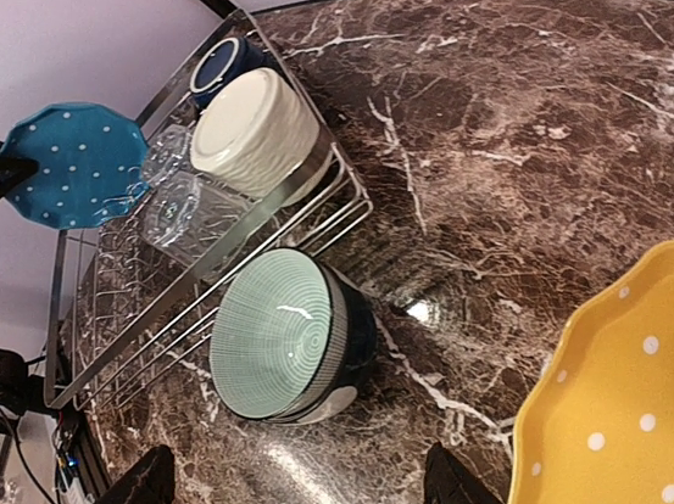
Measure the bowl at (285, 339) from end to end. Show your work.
Real span: about 10.1 cm
Endpoints: (255, 419), (327, 265)
Span in pixels = sqrt((327 - 255)^2 + (419 - 265)^2) = 170 px
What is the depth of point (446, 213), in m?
0.29
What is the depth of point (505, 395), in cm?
22.0
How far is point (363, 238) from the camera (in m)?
0.33
